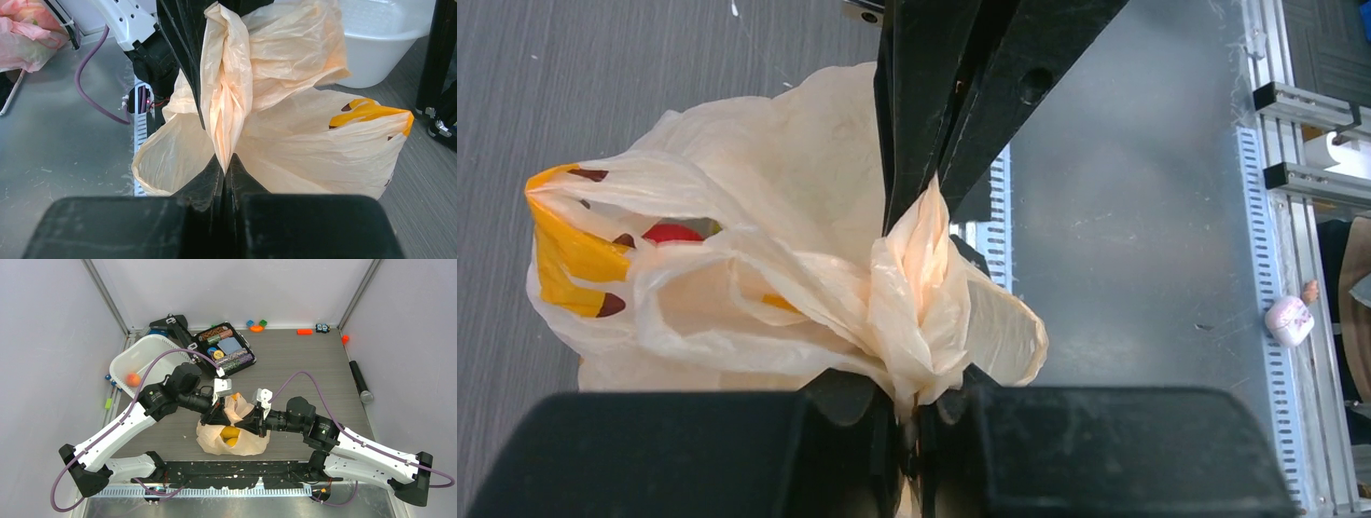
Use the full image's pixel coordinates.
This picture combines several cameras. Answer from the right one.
1. What's the camera's distance to the red fruit at column 673, row 232 in metres? No need to be exact.
Roughly 0.13 m
2. How far to the side of the end effector does the red fruit at column 673, row 232 lie in metres? No need to be exact.
Left: 0.06 m
